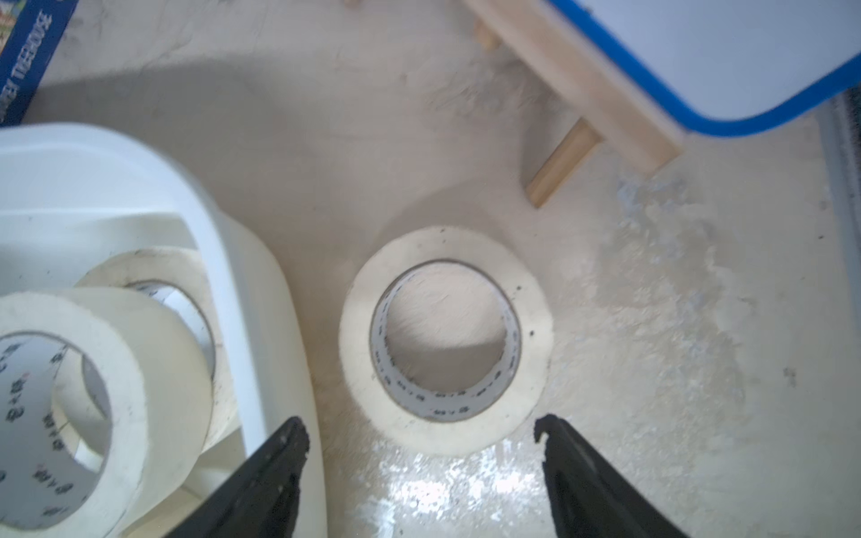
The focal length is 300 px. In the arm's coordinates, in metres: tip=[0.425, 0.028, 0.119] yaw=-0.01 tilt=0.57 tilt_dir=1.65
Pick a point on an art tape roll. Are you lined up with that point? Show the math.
Art tape roll: at (437, 423)
Where the gripper would land: (435, 367)
Error right in the picture ≈ 0.002 m
Error up in the picture ≈ -0.020 m
Picture right, in the arm's axes = (cos(yaw), sin(yaw)) = (cos(-0.01), sin(-0.01)) = (1.000, -0.010)
Picture up, in the arm's axes = (-sin(yaw), cos(yaw)) = (0.010, 1.000)
Move = error right * picture right + error up * picture up = 0.002 * (1.000, -0.010) + (-0.020) * (0.010, 1.000) = (0.002, -0.020) m
New position = tip + move = (0.425, 0.028) + (0.002, -0.020) = (0.427, 0.008) m
Distance to move = sqrt(0.002^2 + (-0.020)^2) = 0.02010 m
Lined up (within 0.02 m)? 0.02010 >= 0.02, so no
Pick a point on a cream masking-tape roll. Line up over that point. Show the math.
Cream masking-tape roll: at (163, 270)
Where the gripper would land: (435, 367)
Error right in the picture ≈ -0.155 m
Error up in the picture ≈ 0.055 m
Picture right, in the arm's axes = (cos(yaw), sin(yaw)) = (cos(-0.01), sin(-0.01)) = (1.000, -0.010)
Picture up, in the arm's axes = (-sin(yaw), cos(yaw)) = (0.010, 1.000)
Move = error right * picture right + error up * picture up = -0.155 * (1.000, -0.010) + 0.055 * (0.010, 1.000) = (-0.154, 0.057) m
New position = tip + move = (0.425, 0.028) + (-0.154, 0.057) = (0.271, 0.085) m
Distance to move = sqrt((-0.154)^2 + 0.057^2) = 0.164 m
Lined up before the move (within 0.02 m)? 0.164 >= 0.02, so no
